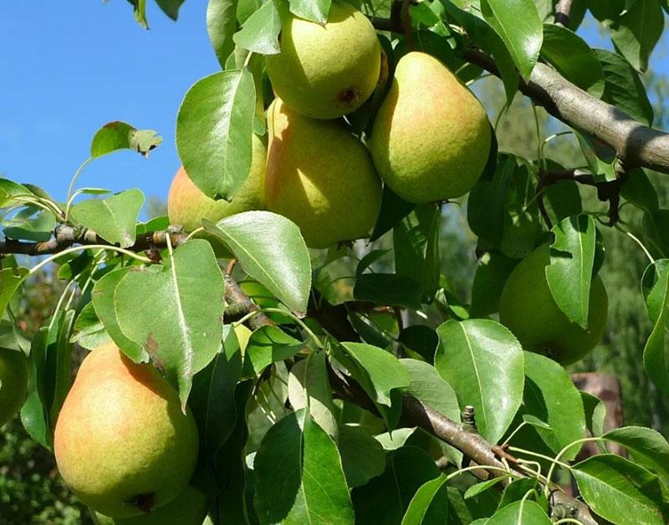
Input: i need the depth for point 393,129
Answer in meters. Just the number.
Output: 0.788
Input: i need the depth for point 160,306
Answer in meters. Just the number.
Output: 0.684
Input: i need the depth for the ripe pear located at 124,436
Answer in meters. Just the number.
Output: 0.692
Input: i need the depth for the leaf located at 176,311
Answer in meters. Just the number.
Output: 0.678
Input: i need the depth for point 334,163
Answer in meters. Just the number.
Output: 0.795
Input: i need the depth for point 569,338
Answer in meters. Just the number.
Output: 0.895
